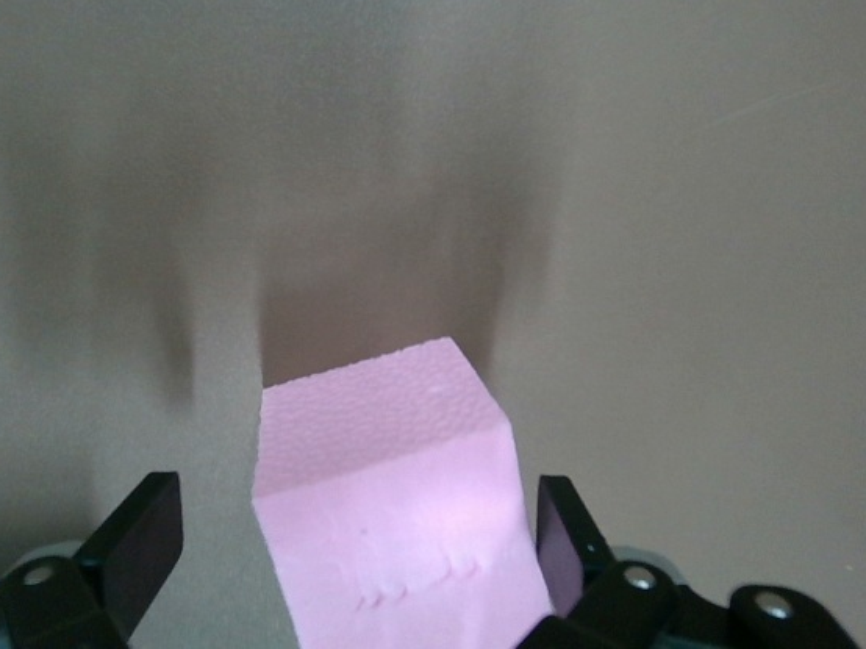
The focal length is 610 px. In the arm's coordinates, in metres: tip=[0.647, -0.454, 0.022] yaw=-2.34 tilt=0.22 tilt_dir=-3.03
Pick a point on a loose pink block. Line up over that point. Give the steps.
Loose pink block: at (385, 509)
Where the gripper would land: (359, 509)
Error right in the picture ~ 0.004 m
Error up in the picture ~ 0.019 m
Picture right, in the arm's axes = (cos(yaw), sin(yaw)) = (cos(-2.34), sin(-2.34)) = (-0.696, -0.718)
Picture up, in the arm's axes = (-sin(yaw), cos(yaw)) = (0.718, -0.696)
Move = error right * picture right + error up * picture up = 0.004 * (-0.696, -0.718) + 0.019 * (0.718, -0.696) = (0.011, -0.016) m
Target = tip + move = (0.647, -0.454) + (0.011, -0.016) = (0.658, -0.470) m
Distance to move = sqrt(0.011**2 + (-0.016)**2) = 0.019 m
Lined up to begin with (within 0.02 m)? 0.019 < 0.02, so yes
